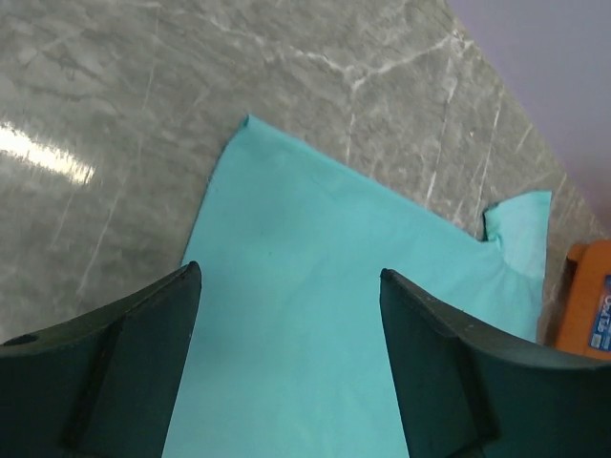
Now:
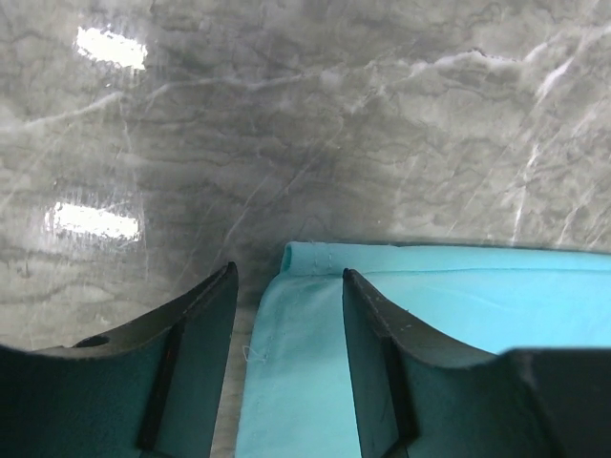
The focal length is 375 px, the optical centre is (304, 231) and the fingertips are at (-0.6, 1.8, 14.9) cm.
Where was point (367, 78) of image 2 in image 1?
[275, 48]
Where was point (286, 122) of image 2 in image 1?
[236, 53]
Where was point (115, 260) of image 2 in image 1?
[127, 92]
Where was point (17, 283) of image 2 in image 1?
[62, 82]
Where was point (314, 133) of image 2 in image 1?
[248, 64]
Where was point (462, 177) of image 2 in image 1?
[319, 118]
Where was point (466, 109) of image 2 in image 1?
[320, 82]
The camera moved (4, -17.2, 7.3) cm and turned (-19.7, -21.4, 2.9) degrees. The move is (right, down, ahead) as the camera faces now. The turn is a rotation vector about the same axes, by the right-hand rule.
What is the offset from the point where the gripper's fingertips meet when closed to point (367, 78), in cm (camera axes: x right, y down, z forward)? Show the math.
Same point in image 1: (275, 48)
Lens distortion: small
Without the rotation = (275, 48) rotated by (19.7, 21.4, -2.9) degrees = (416, -170)
Disparity in y = -170 - 78 = -248 px
Pixels from centre = -170 - 231 = -401 px
Depth = (focal length * move down - pixels from centre * move ahead) / disparity = (375 * (-17.2) - (-401) * 7.3) / (-248) = (-6450 - (-2927.3)) / (-248) = -3522.7 / (-248) = 14.2 cm
Right of the camera = (x - centre x) * depth / focal length = (367 - 304) * 14.2 / 375 = 2.4 cm
Down from the camera = (y - centre y) * depth / focal length = (78 - 231) * 14.2 / 375 = -5.8 cm
From the fingertips = (right, down, depth) - fingertips = (2.4, -5.8, 14.2) - (-0.6, 1.8, 14.9) = (3.0, -7.6, -0.7) cm
Between the fingers? no
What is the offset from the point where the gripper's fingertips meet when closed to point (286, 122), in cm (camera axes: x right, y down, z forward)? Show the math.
Same point in image 1: (236, 53)
Lens distortion: small
Without the rotation = (236, 53) rotated by (19.7, 21.4, -2.9) degrees = (365, -144)
Disparity in y = -144 - 122 = -266 px
Pixels from centre = -144 - 231 = -375 px
Depth = (focal length * move down - pixels from centre * move ahead) / disparity = (375 * (-17.2) - (-375) * 7.3) / (-266) = (-6450 - (-2737.5)) / (-266) = -3712.5 / (-266) = 14.0 cm
Right of the camera = (x - centre x) * depth / focal length = (286 - 304) * 14.0 / 375 = -0.7 cm
Down from the camera = (y - centre y) * depth / focal length = (122 - 231) * 14.0 / 375 = -4.1 cm
From the fingertips = (right, down, depth) - fingertips = (-0.7, -4.1, 14.0) - (-0.6, 1.8, 14.9) = (-0.1, -5.9, -0.9) cm
Between the fingers? no
